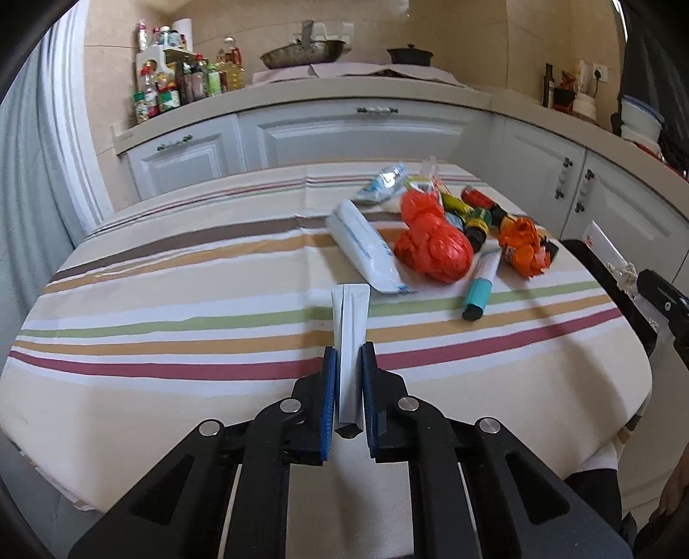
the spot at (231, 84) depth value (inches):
27
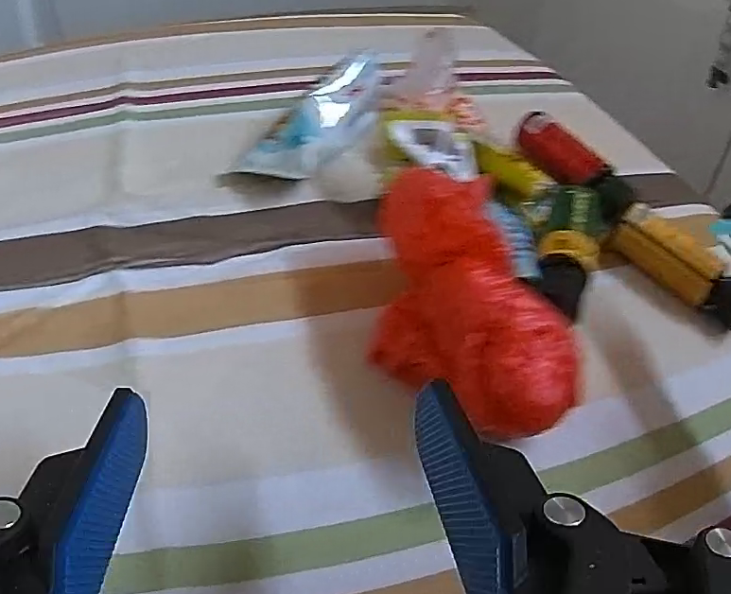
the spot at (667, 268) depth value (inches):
9
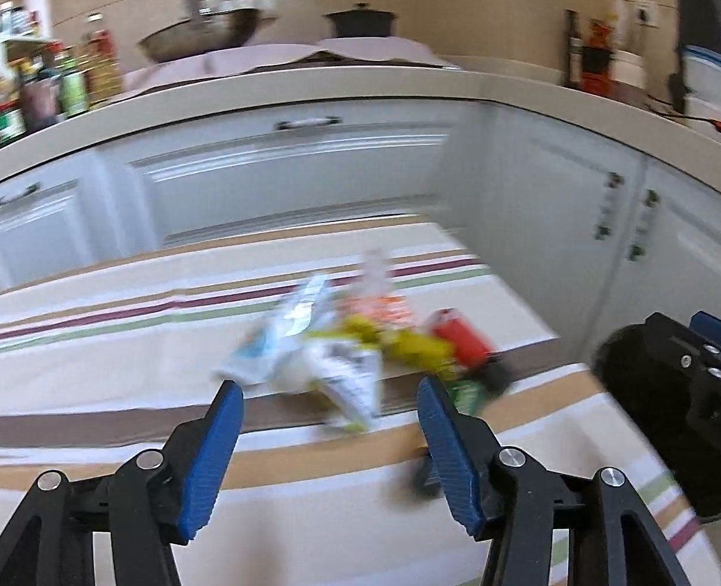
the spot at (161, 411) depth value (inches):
8
